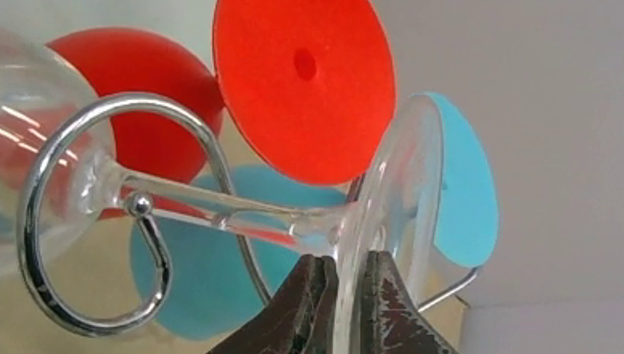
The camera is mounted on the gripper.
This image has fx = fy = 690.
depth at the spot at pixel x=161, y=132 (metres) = 0.264
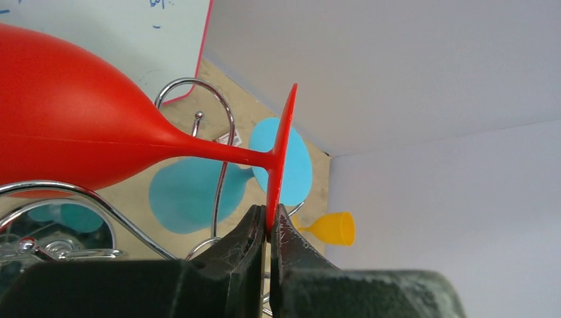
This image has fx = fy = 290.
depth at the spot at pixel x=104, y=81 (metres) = 0.123
